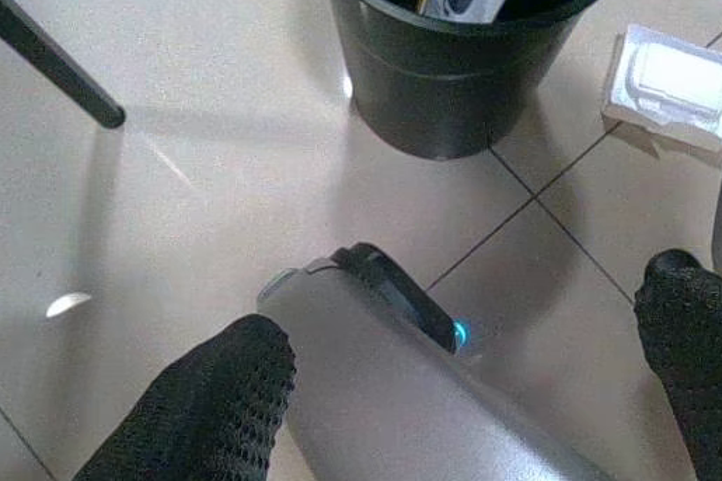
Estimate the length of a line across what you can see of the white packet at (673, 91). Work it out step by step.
Actual size: about 11.4 cm
Edges: (660, 135), (689, 43)
Size in the image = sqrt((689 - 660)^2 + (135 - 43)^2) = 96 px
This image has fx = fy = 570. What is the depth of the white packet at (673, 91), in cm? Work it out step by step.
Depth = focal length * actual size / size in the image = 570 * 11.4 / 96 = 67.7 cm
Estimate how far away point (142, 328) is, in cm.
58.1
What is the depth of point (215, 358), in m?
0.081
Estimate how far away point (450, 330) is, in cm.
28.9
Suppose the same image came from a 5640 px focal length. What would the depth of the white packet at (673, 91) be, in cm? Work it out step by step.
Depth = focal length * actual size / size in the image = 5640 * 11.4 / 96 = 669.8 cm
